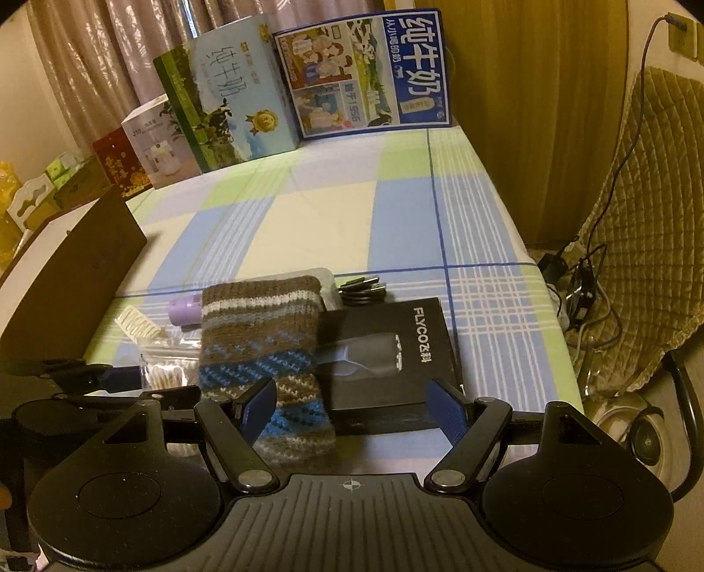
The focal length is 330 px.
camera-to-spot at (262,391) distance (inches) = 4.7
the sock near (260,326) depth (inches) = 7.6
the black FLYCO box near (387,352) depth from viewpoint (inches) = 7.8
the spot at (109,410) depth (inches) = 5.1
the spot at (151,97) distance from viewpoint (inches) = 44.9
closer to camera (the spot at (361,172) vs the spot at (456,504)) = spot at (456,504)
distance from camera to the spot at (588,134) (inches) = 21.6
